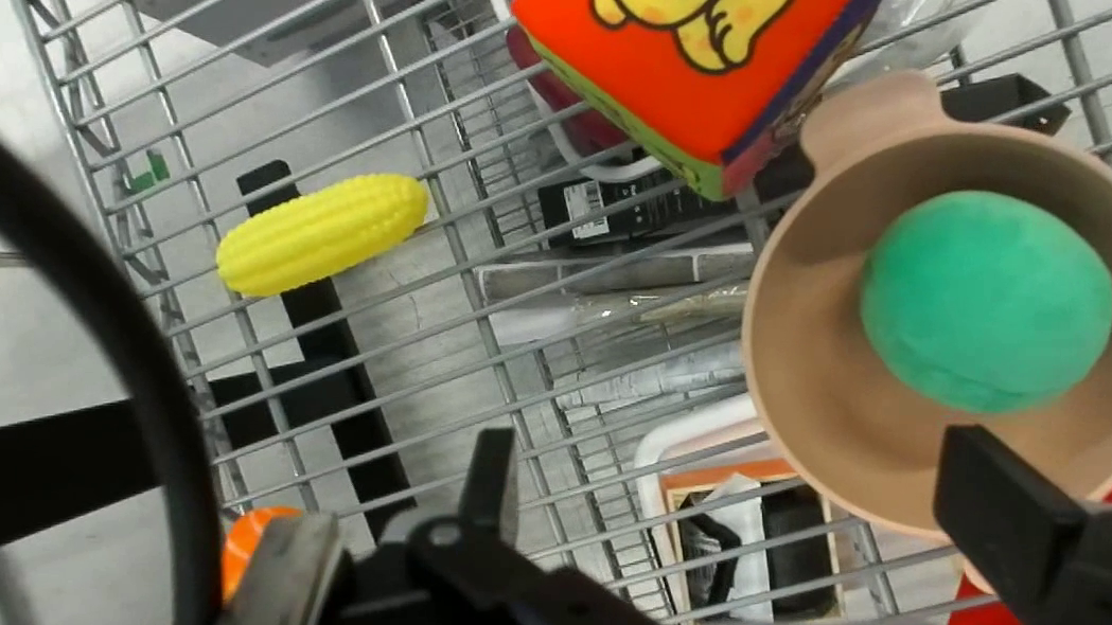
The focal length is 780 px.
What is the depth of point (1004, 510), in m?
0.137
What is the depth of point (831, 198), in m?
0.238
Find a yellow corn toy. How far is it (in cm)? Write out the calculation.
Location: (324, 233)
Endpoints: (217, 273), (430, 193)
Size in pixels = sqrt((430 - 217)^2 + (273 - 193)^2) = 228 px
True size: about 9.0 cm
Depth = focal length * true size / size in pixels = 780 * 9.0 / 228 = 30.8 cm
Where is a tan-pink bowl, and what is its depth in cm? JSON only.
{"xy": [826, 405], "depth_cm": 27.5}
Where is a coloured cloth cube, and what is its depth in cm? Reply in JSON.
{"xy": [701, 87], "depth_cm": 20.8}
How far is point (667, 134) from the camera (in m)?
0.212
